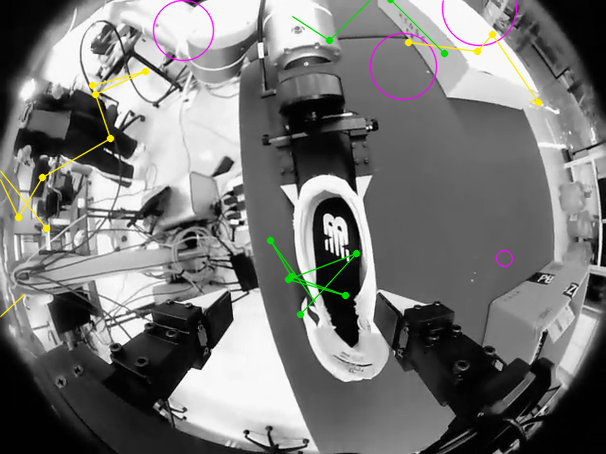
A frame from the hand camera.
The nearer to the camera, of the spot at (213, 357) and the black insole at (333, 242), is the black insole at (333, 242).
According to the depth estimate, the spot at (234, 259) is 38.6 inches from the camera.
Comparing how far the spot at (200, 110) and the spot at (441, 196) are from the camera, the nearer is the spot at (441, 196).
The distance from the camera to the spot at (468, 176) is 9.6 inches.
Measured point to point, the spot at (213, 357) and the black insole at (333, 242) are 62.2 inches apart.
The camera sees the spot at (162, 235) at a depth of 35.2 inches.
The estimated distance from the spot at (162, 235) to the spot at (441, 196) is 46.5 inches.
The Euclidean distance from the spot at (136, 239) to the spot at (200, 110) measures 47.2 inches.
